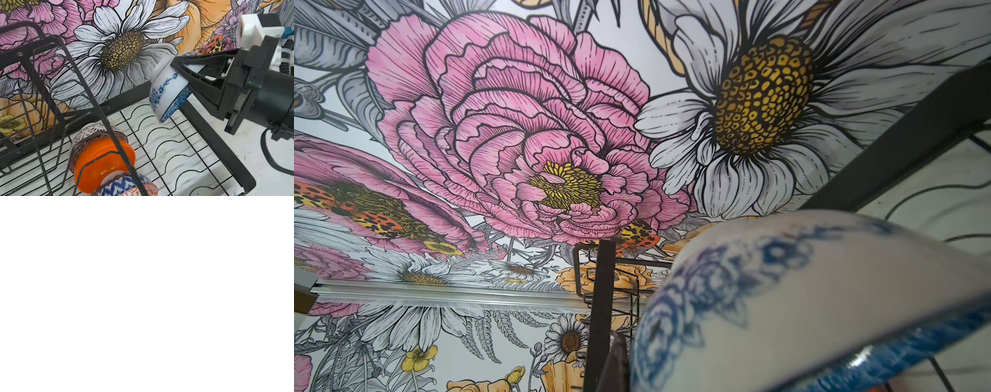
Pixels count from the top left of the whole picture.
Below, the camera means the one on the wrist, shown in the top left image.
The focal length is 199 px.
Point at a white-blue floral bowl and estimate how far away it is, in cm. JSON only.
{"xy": [164, 95], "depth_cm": 26.1}
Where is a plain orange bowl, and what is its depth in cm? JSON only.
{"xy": [102, 163], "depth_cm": 33.5}
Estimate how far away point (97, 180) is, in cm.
33.9
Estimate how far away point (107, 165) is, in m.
0.336
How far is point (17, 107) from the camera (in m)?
0.414
